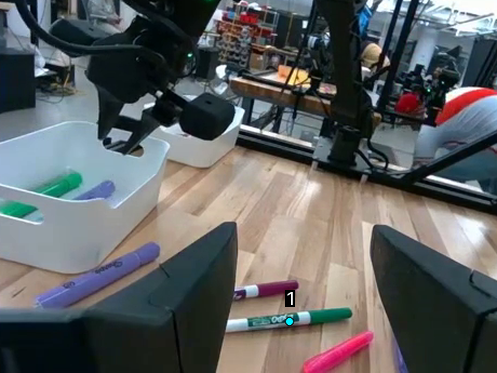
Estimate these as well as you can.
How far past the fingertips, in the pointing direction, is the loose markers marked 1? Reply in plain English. The approach depth from the fingertips to the loose markers marked 1 is about 6.2 inches.
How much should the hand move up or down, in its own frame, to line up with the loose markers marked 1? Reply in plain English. Aligning the fingers with the loose markers marked 1, as seen in the wrist camera, takes a vertical move of 6.8 inches down.
